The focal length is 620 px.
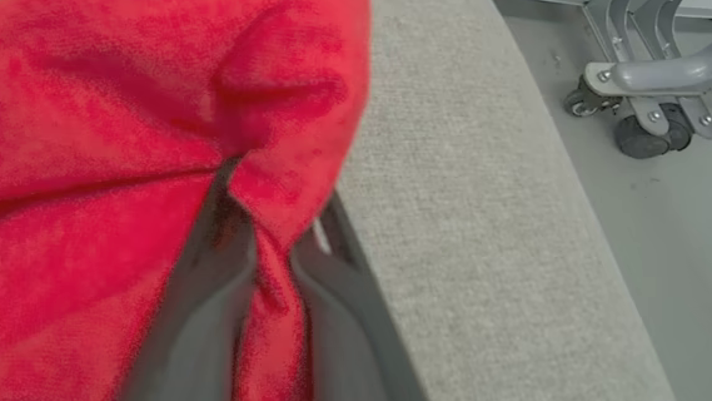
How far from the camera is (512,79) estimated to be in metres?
0.245

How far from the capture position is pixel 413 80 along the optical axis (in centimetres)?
21.7

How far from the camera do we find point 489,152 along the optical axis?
217 millimetres

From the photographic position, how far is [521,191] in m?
0.216

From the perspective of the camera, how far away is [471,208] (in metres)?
0.202

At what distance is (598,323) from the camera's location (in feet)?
0.680
